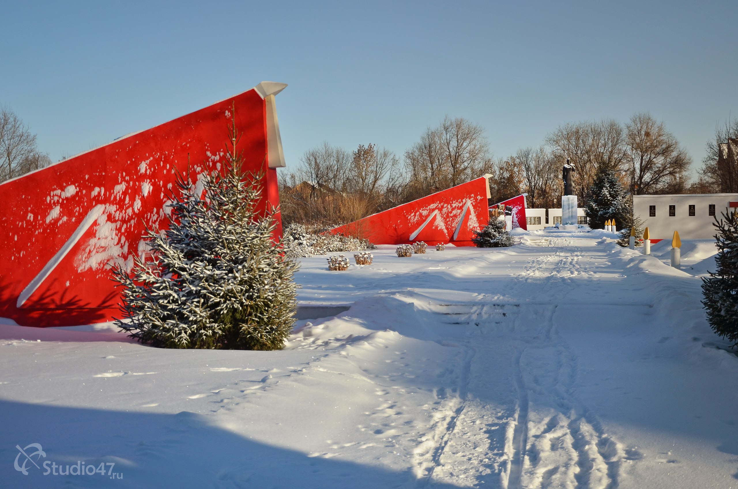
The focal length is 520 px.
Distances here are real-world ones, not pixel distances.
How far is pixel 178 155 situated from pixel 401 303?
467 centimetres

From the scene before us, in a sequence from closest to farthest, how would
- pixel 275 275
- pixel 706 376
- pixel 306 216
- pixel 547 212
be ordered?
pixel 706 376, pixel 275 275, pixel 306 216, pixel 547 212

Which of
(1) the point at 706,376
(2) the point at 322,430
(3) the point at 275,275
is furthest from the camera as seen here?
(3) the point at 275,275

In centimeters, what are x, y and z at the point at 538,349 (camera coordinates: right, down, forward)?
(220, 136, 677)

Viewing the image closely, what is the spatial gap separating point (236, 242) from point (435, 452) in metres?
3.58

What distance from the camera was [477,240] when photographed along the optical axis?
27.4 m

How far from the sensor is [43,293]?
859 centimetres

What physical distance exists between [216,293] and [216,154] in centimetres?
385

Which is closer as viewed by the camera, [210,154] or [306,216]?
[210,154]

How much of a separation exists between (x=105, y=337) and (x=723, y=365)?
24.7ft

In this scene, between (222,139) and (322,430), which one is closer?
(322,430)

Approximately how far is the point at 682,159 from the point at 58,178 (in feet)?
231

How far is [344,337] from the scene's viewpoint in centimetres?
732

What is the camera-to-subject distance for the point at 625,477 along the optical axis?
10.5ft

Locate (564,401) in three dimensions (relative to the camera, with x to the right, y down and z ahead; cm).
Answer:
(175, 141, 469)

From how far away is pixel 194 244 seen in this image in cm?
617

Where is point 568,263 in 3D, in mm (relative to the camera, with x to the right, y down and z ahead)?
(6557, 640, 17172)

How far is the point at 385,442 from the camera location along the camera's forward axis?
12.4 feet

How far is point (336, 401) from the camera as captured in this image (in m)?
4.59

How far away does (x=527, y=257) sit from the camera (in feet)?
67.6

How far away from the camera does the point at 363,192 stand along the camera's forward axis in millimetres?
41125

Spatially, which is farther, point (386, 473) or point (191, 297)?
point (191, 297)

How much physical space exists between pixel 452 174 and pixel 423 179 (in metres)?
3.87
